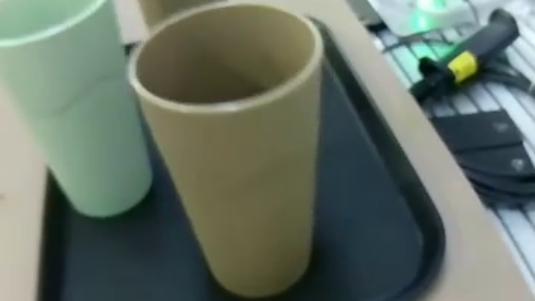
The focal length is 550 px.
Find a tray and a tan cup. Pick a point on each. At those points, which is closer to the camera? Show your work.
Tray: pixel (125, 280), depth ≈ 34.6 cm
Tan cup: pixel (226, 77), depth ≈ 28.9 cm
Depths: 28.9 < 34.6
Closer to the camera: tan cup
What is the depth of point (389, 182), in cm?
37.5
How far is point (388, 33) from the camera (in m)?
0.769
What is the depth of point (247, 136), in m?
0.218
